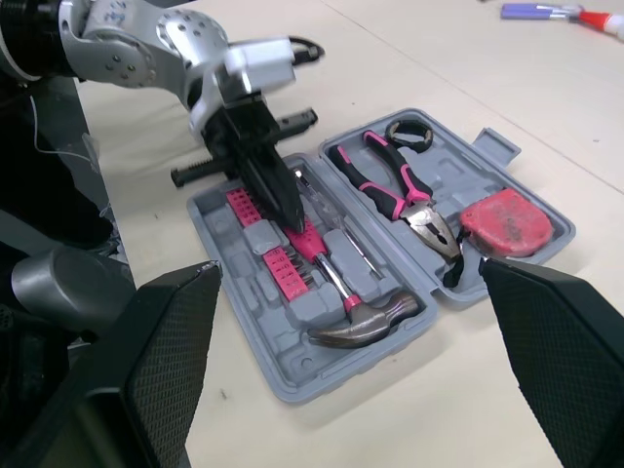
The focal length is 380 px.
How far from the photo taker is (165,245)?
32.6 cm

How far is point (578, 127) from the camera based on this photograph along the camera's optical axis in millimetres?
383

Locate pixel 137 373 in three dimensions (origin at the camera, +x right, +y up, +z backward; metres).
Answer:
(-0.026, -0.021, -0.058)

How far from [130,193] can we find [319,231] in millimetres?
197

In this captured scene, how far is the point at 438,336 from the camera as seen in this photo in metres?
0.256

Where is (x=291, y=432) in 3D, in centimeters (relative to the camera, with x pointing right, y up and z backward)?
(-1.1, -11.8, -22.7)

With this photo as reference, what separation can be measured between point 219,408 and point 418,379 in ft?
0.415

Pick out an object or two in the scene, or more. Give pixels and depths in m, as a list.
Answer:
- hammer (363,317): 0.252 m
- black tape roll (406,134): 0.376 m

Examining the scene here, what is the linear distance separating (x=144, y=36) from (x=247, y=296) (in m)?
0.204

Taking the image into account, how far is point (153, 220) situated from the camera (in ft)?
1.131

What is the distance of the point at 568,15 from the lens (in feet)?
1.725

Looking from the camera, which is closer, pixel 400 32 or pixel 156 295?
pixel 156 295

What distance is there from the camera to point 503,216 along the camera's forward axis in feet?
0.942

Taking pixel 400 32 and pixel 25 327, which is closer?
pixel 25 327

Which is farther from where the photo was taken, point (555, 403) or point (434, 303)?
point (434, 303)

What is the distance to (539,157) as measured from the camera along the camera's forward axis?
35.8cm

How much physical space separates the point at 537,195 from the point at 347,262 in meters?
0.161

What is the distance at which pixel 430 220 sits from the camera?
297 mm
